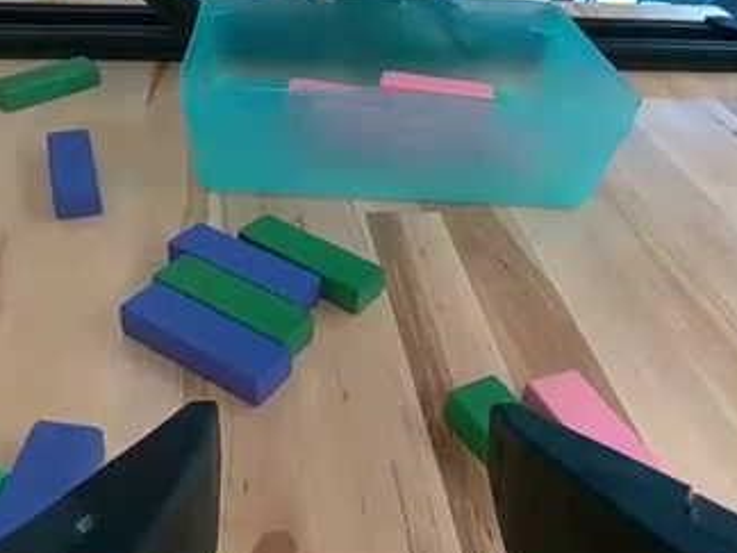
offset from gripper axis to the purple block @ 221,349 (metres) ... left by 0.044 / down by 0.069
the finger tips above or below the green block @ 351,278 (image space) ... below
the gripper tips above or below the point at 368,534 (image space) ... above
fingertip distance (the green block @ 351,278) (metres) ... 0.243
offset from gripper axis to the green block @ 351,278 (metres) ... right by 0.012 / down by 0.055
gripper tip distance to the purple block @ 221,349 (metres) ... 0.201
